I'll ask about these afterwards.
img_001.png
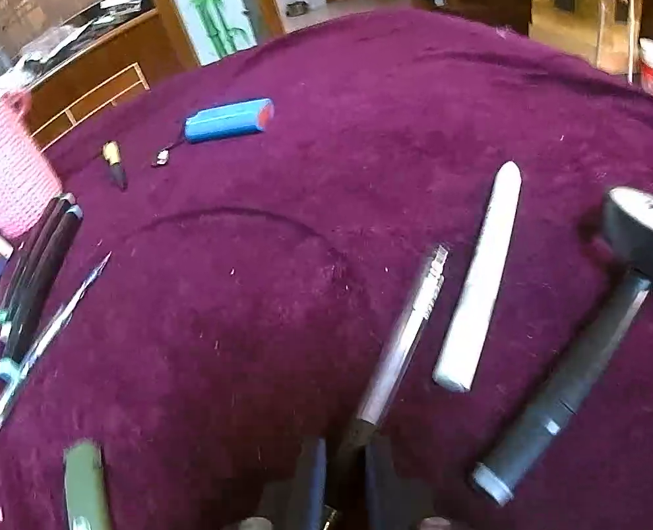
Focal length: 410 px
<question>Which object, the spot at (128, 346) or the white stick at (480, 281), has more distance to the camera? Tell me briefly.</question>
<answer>Looks like the spot at (128, 346).</answer>
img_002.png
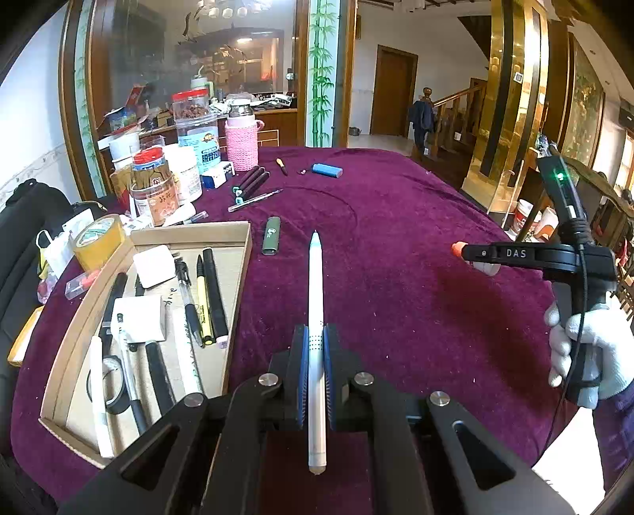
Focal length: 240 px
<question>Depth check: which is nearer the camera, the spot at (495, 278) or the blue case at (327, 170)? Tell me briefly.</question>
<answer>The spot at (495, 278).</answer>
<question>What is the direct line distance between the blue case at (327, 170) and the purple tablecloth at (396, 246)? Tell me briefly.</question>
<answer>Straight line: 29.3 cm.</answer>
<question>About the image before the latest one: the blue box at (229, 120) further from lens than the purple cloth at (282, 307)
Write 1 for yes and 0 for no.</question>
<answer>1</answer>
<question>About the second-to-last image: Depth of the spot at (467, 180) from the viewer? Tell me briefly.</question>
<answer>20.9 cm or so.</answer>
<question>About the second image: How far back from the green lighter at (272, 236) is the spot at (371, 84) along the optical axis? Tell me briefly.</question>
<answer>About 340.2 cm further away.</answer>
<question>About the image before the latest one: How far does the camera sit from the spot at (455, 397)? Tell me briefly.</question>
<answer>Approximately 13.1 cm.</answer>
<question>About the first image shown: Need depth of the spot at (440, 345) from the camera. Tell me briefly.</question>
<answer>About 14.6 cm from the camera.</answer>
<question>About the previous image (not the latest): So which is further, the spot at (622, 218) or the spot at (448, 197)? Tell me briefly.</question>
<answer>The more distant is the spot at (448, 197).</answer>
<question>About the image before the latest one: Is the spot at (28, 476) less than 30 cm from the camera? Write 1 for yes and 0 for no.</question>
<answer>1</answer>
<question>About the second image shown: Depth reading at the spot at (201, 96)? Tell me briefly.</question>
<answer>Depth: 38.6 cm.</answer>
